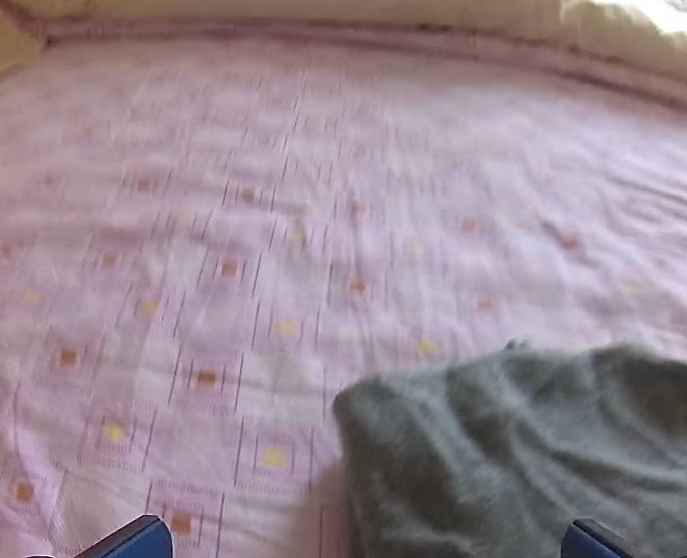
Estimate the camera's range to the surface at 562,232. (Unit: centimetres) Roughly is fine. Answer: 46 centimetres
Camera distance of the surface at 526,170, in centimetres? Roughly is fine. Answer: 53 centimetres
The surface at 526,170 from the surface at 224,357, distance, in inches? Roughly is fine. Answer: 13 inches
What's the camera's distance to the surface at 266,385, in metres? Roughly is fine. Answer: 0.32 metres
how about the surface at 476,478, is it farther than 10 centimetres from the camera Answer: yes
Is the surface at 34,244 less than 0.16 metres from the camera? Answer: no
